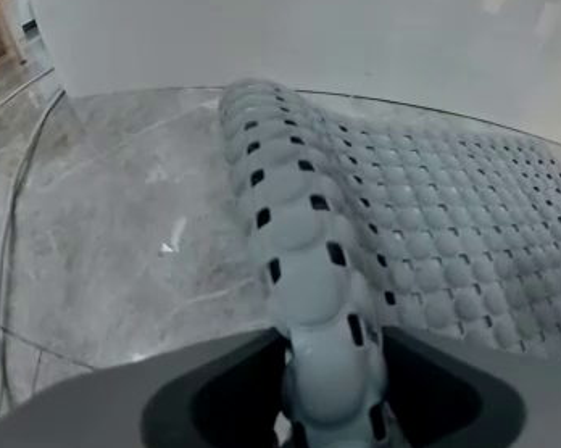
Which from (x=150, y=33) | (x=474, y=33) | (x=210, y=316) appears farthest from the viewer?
(x=150, y=33)

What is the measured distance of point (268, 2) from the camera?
229 mm

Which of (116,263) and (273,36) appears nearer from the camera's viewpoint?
(116,263)

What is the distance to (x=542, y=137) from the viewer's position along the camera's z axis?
0.900ft

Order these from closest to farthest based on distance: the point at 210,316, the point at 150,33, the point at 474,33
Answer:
the point at 210,316, the point at 474,33, the point at 150,33

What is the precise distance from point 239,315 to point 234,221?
0.075 m

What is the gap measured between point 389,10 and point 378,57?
62 millimetres

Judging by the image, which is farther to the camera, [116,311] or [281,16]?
[281,16]

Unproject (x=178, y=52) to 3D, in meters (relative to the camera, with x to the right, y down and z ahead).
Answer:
(-0.151, -0.231, 0.290)

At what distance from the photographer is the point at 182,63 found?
302mm

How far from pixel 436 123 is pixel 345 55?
0.521ft

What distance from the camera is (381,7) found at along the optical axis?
0.684 ft

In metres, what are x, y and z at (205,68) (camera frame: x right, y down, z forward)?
(-0.113, -0.213, 0.306)

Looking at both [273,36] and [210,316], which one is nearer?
[210,316]

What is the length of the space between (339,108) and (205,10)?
8.48 inches

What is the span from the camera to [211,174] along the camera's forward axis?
0.232 meters

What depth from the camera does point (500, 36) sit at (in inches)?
7.24

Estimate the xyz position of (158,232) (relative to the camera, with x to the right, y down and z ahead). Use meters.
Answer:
(-0.101, 0.008, 0.200)

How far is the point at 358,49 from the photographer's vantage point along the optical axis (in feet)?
0.839

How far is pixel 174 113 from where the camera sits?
0.959 ft

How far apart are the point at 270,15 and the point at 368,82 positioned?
0.157m

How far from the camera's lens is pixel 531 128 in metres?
0.269

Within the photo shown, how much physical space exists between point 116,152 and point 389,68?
35.5cm
